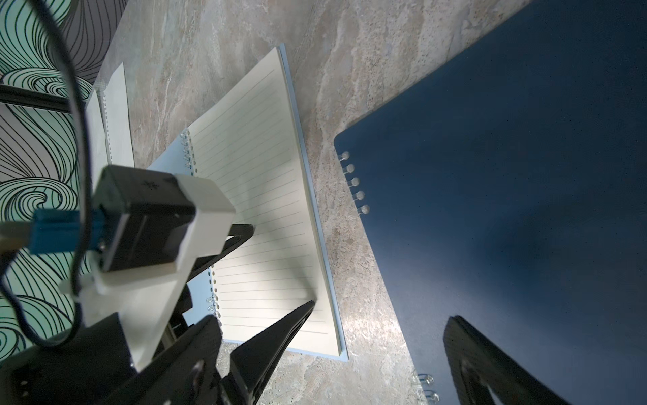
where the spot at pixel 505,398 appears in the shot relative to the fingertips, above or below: Below
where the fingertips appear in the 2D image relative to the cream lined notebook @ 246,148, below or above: Below
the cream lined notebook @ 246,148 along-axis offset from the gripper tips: 18 centimeters
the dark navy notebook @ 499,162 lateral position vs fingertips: Right: 9 centimeters
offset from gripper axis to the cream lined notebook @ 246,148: Left: 9 centimeters / up: 3 centimeters
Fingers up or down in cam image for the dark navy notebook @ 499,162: Up
